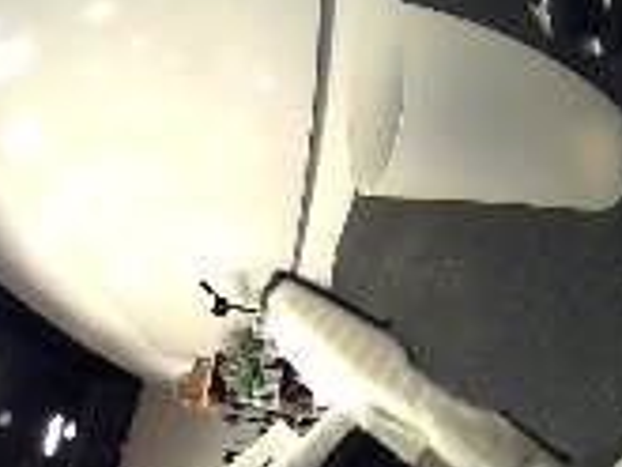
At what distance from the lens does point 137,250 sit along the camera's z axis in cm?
114.6

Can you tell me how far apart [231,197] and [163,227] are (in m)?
0.357

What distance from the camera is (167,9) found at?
0.439 meters

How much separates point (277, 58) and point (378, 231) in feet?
1.398

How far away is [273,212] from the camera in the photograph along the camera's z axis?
941 mm

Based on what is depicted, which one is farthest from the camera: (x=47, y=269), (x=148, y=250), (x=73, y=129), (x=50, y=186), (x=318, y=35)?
(x=47, y=269)

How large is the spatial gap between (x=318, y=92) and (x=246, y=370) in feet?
4.857

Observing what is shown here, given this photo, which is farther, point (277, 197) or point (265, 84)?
point (277, 197)

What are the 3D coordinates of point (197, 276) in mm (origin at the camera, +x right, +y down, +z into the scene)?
(-532, 216, 1295)

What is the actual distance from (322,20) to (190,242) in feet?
3.016

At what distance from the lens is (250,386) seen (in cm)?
152.3

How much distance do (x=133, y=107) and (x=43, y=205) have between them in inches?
32.23

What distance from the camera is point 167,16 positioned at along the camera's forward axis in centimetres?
45.2

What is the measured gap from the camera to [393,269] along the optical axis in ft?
1.699

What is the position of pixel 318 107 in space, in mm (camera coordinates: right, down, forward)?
(30, -299, 663)

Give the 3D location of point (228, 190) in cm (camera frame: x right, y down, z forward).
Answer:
(-25.4, -13.7, 86.3)

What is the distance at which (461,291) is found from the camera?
1.036 ft

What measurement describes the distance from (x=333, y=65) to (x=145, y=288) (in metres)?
1.480

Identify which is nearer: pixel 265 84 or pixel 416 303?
pixel 416 303

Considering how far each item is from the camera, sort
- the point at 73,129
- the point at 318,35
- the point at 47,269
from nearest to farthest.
the point at 318,35
the point at 73,129
the point at 47,269

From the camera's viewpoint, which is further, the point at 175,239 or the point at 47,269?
the point at 47,269

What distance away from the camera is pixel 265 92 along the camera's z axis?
618 millimetres

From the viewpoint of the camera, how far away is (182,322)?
5.805ft
